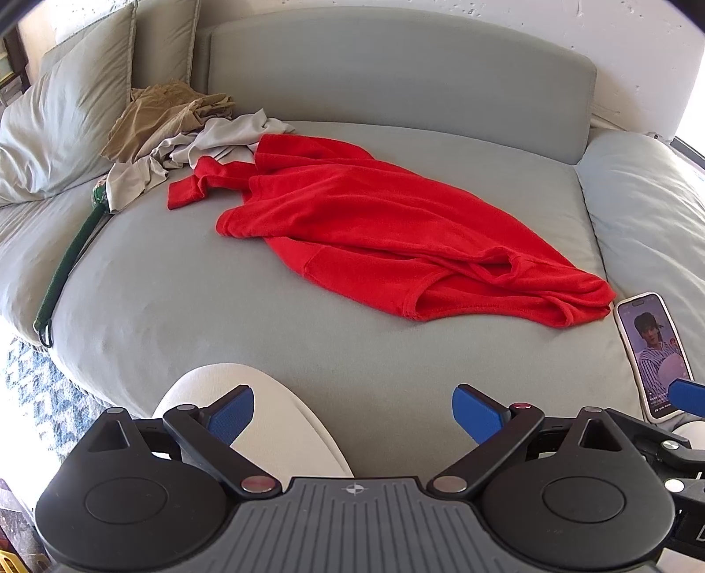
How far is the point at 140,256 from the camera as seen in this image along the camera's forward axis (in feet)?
1.21

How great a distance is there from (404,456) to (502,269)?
0.23 m

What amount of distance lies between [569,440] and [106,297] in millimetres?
453

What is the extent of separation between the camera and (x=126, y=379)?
0.893 ft

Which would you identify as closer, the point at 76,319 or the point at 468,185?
the point at 76,319

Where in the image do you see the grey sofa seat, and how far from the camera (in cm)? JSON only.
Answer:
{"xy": [185, 282], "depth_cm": 33.7}

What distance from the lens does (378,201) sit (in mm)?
387

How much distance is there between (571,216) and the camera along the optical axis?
43.6cm

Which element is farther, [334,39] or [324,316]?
[334,39]

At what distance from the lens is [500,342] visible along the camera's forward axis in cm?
29.5

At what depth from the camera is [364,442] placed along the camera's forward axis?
0.795ft

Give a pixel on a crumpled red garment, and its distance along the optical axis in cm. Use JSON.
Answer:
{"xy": [375, 220], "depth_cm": 38.4}

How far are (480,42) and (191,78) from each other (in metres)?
0.67

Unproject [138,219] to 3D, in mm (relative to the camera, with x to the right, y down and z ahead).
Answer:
(-349, -143, 425)

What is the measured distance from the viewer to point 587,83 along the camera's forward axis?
42.3cm

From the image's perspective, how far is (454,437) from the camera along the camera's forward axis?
0.799 ft

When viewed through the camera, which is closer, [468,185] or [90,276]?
[90,276]

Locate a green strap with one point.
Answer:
[73, 260]

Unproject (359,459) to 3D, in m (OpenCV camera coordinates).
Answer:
(0.003, 0.117, 0.235)

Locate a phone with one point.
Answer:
[654, 352]

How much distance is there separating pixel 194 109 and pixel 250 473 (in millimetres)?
642
